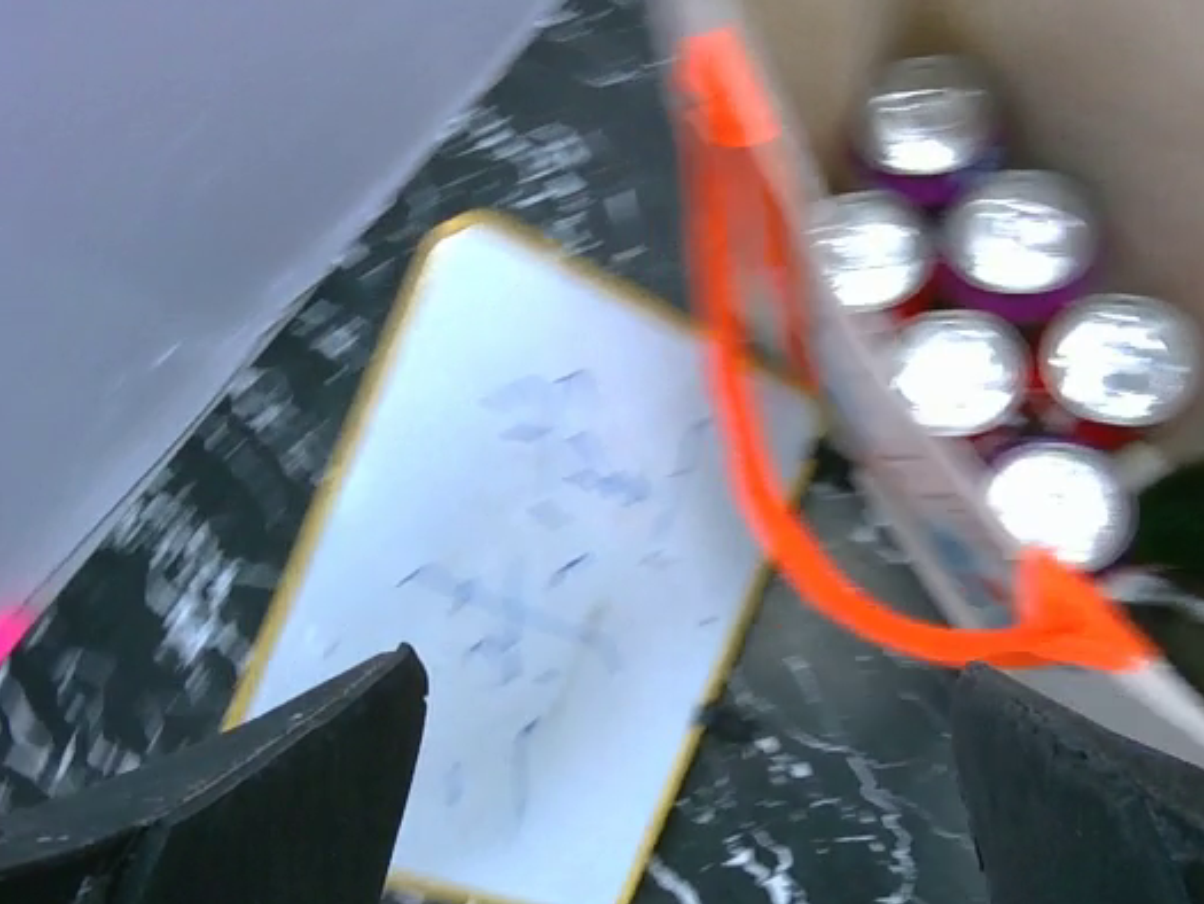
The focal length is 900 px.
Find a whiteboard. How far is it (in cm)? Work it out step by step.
Position in the image: (526, 597)
Opposite edges: (394, 886), (643, 294)
Size in pixels = sqrt((643 - 394)**2 + (886 - 294)**2) = 642 px
True size ~ 30.2 cm
Distance from the camera = focal length * true size / size in pixels = 900 * 30.2 / 642 = 42.3 cm
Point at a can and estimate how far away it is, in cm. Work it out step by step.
Position in the image: (962, 368)
Opposite edges: (959, 310), (959, 437)
Size in pixels = 437 - 310 = 127 px
True size ~ 5.3 cm
Distance from the camera = focal length * true size / size in pixels = 900 * 5.3 / 127 = 37.6 cm
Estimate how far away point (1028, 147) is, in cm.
40.8
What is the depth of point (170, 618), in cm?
55.8
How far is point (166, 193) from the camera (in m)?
0.467
